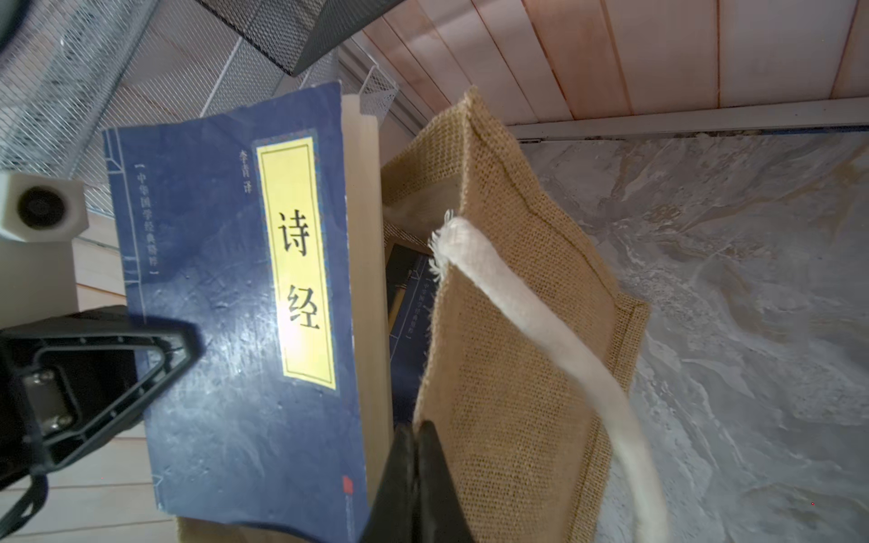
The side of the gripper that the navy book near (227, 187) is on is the left.
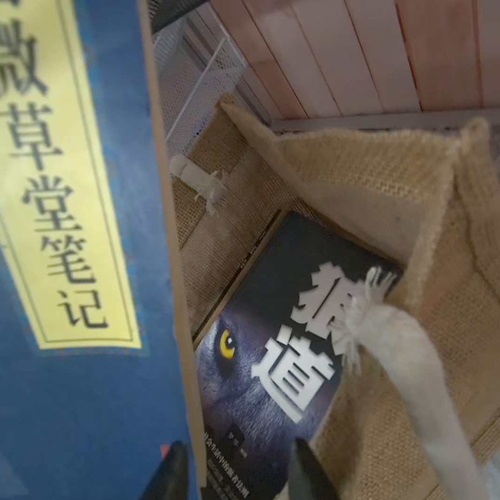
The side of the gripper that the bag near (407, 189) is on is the right.
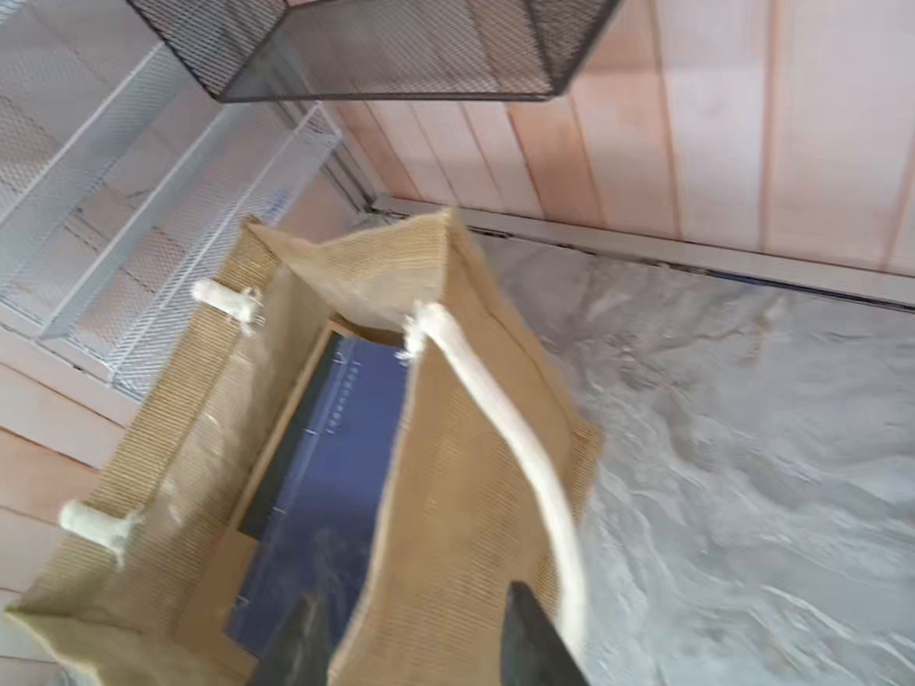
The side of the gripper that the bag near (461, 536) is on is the right.
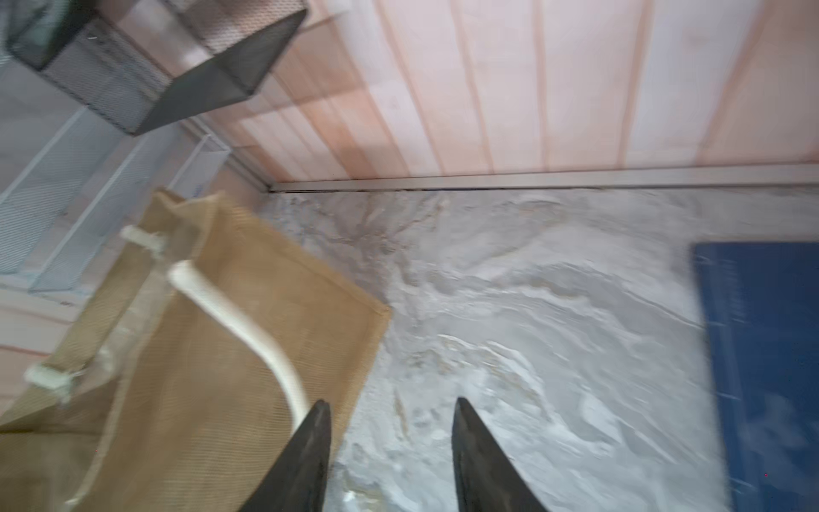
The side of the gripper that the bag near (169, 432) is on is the left.
